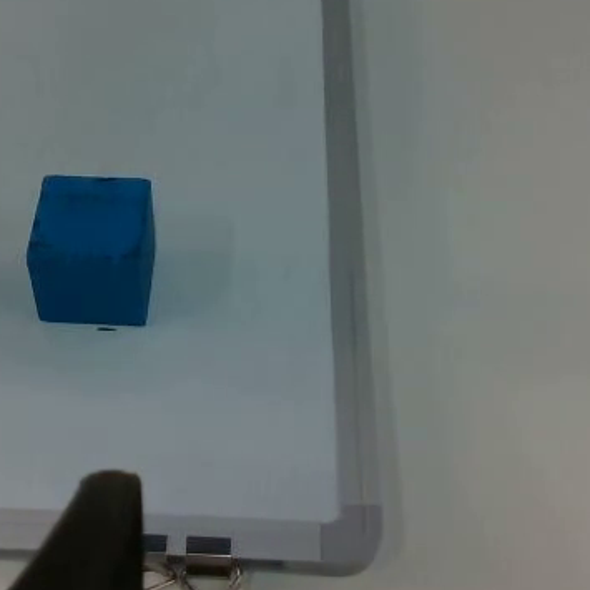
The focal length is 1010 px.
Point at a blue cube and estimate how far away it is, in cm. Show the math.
Pixel: (90, 258)
Edges: (88, 322), (93, 178)
Apparent span = sqrt((93 - 88)^2 + (322 - 178)^2) = 144 px
True span ≈ 6.8 cm
Distance from the camera = focal length * true span / apparent span = 1010 * 6.8 / 144 = 47.7 cm
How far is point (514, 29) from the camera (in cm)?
61.5
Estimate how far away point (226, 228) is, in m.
0.51
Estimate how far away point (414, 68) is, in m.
0.60
